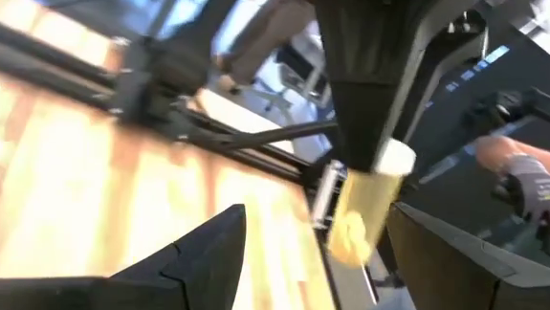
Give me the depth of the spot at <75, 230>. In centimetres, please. 35.5 cm
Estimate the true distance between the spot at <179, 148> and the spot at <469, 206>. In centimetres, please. 217.5 cm
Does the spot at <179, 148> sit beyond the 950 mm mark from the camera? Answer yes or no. No
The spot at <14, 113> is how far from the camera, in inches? 15.7 in
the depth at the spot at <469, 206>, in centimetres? 206.5 cm
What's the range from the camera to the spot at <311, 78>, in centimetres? 209.8 cm
